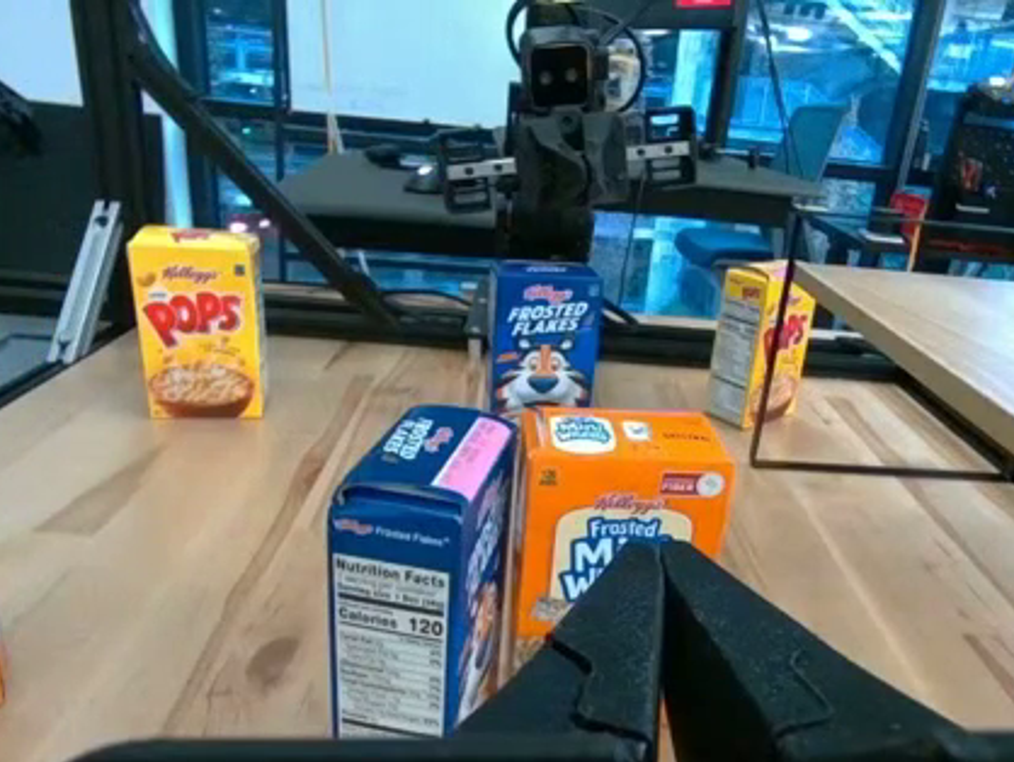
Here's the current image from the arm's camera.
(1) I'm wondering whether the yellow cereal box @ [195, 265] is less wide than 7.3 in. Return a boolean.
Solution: true
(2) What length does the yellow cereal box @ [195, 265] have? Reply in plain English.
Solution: Measured along its longest side, the yellow cereal box @ [195, 265] is about 4.9 in.
